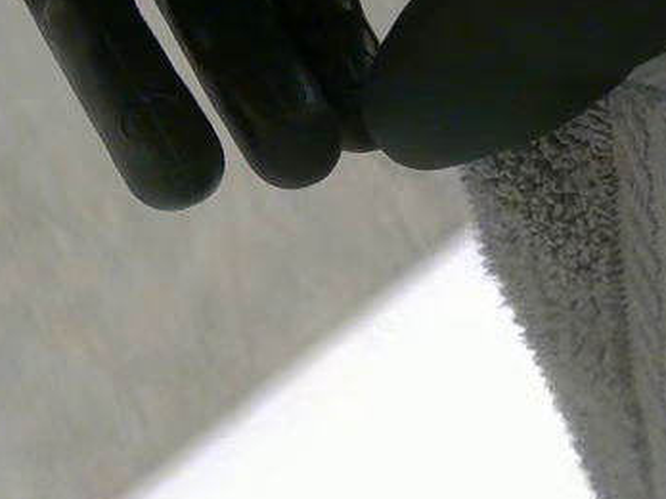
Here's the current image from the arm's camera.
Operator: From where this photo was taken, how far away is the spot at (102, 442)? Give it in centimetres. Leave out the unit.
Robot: 68.9
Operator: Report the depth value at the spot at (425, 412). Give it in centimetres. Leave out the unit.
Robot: 55.9
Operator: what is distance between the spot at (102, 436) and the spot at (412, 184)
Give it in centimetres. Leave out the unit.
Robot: 36.8
